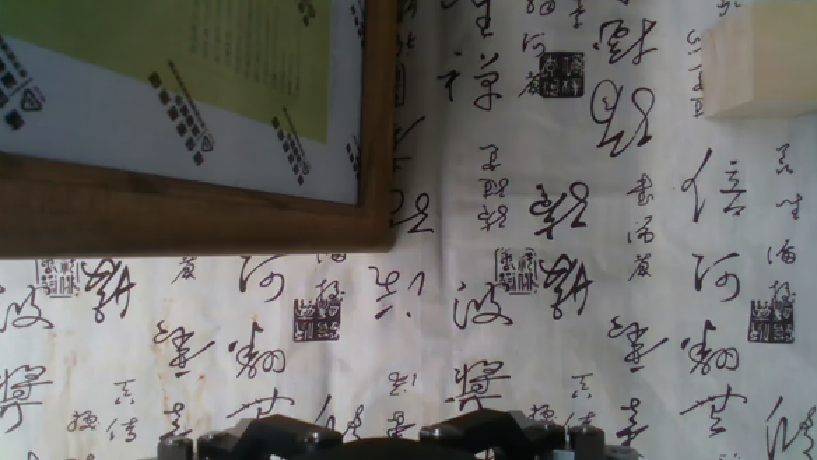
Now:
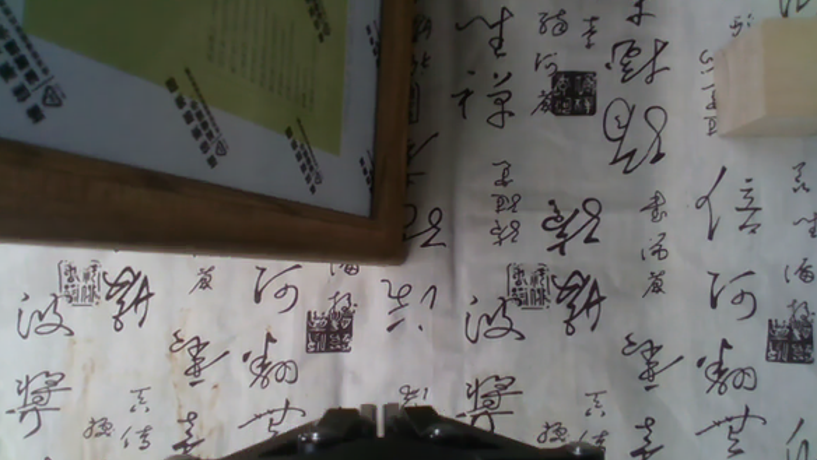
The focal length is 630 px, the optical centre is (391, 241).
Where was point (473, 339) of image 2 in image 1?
[461, 324]
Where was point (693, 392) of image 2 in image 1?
[677, 372]
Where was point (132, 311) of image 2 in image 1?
[113, 302]
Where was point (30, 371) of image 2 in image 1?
[9, 365]
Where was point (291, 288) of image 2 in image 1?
[277, 277]
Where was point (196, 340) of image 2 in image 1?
[180, 331]
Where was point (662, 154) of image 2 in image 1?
[649, 136]
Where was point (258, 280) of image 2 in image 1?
[242, 268]
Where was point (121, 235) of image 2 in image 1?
[108, 243]
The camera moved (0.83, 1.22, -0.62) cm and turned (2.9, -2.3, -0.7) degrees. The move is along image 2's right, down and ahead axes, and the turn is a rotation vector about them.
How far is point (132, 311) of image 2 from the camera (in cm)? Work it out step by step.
Match in image 1: (113, 302)
Lens distortion: small
Corrected for the turn = (113, 302) rotated by (-2.9, 2.3, 0.7) degrees = (140, 330)
Disparity in y = 330 - 311 = 19 px
Pixels from centre = 330 - 241 = 89 px
Depth = (focal length * move down - pixels from centre * move ahead) / disparity = (630 * 1.22 - 89 * (-0.62)) / 19 = (768.6 - (-55.18)) / 19 = 823.78 / 19 = 43.4 cm
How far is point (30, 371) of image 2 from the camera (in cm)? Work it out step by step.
Match in image 1: (9, 365)
Lens distortion: small
Corrected for the turn = (9, 365) rotated by (-2.9, 2.3, 0.7) degrees = (37, 391)
Disparity in y = 391 - 371 = 20 px
Pixels from centre = 391 - 241 = 150 px
Depth = (focal length * move down - pixels from centre * move ahead) / disparity = (630 * 1.22 - 150 * (-0.62)) / 20 = (768.6 - (-93)) / 20 = 861.6 / 20 = 43.1 cm
